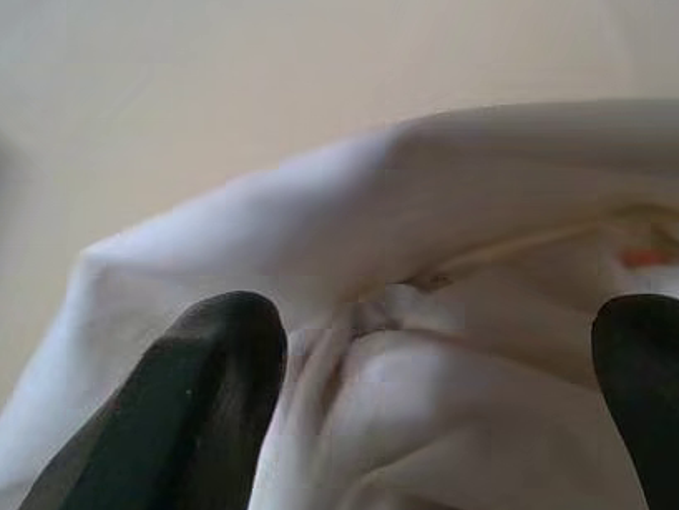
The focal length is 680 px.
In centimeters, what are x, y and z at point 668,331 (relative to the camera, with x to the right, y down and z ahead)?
(4.2, 1.0, 8.2)

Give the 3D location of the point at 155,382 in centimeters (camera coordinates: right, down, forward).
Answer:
(-2.0, 1.4, 7.4)

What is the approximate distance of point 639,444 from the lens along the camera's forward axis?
0.088 metres

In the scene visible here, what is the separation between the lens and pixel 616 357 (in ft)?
0.308

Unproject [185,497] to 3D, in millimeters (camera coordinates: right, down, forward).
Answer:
(-15, 23, 65)

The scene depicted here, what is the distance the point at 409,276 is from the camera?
15.1 cm

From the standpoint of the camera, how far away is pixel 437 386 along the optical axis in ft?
0.415

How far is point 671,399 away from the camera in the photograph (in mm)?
77

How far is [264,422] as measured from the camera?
98mm

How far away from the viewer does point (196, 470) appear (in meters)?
0.067

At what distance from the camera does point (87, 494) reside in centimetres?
6.3

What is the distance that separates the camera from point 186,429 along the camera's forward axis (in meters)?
0.068
